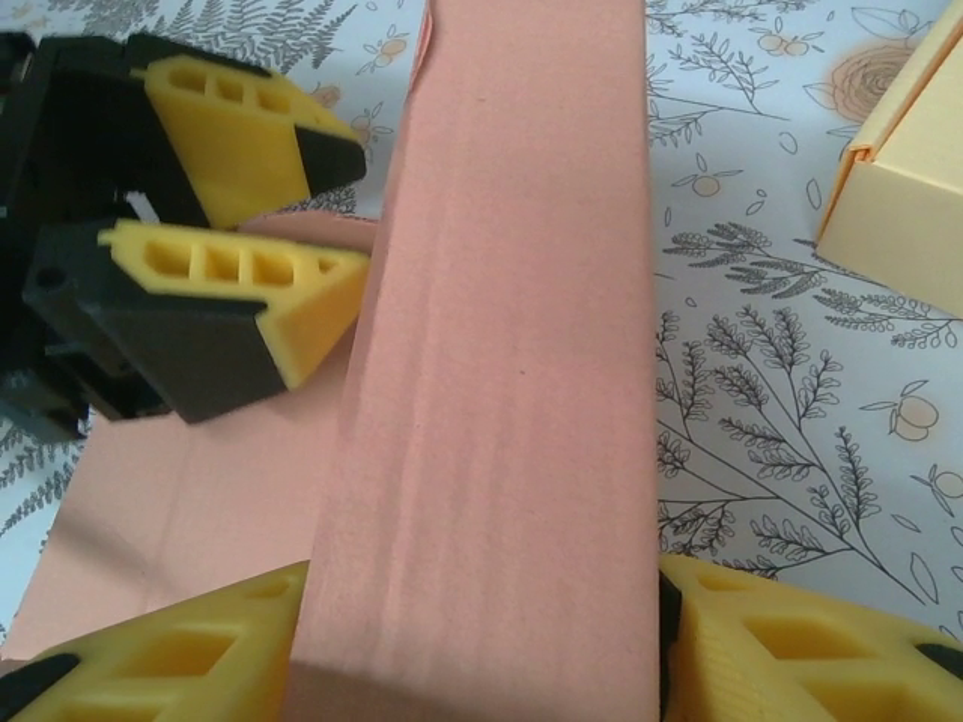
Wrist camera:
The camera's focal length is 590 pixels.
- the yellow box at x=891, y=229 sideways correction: right by 0.11 metres
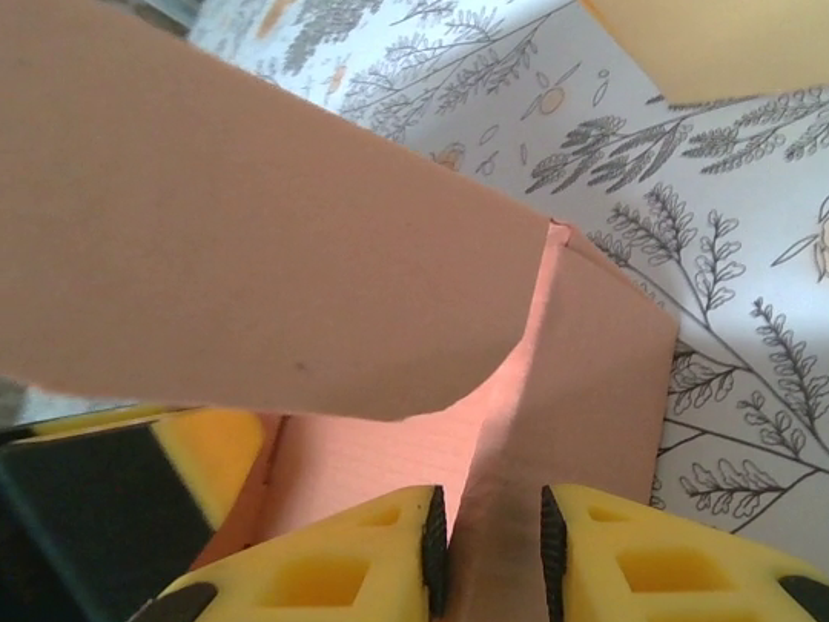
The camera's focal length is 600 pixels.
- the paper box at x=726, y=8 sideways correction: right by 0.04 metres
